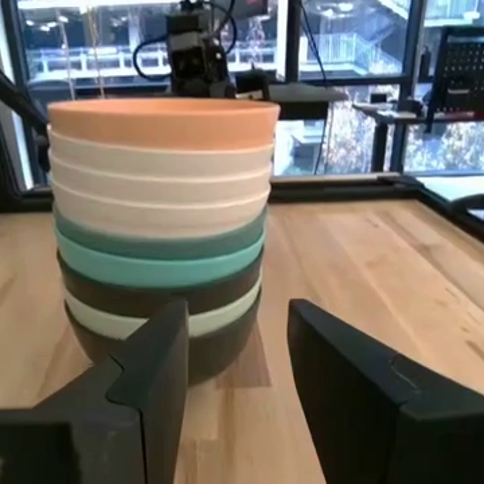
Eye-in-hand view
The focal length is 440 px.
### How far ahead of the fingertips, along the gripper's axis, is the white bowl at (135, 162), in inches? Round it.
5 in.

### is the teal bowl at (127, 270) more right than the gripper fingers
No.

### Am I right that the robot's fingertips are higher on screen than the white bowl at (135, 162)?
No.

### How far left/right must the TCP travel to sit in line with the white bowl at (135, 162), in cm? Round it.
Left by 5 cm.

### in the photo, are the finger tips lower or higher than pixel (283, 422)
Higher.

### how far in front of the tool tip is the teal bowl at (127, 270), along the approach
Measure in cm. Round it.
14 cm.

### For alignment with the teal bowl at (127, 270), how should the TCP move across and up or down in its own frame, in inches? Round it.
Left by 2 in, down by 2 in.

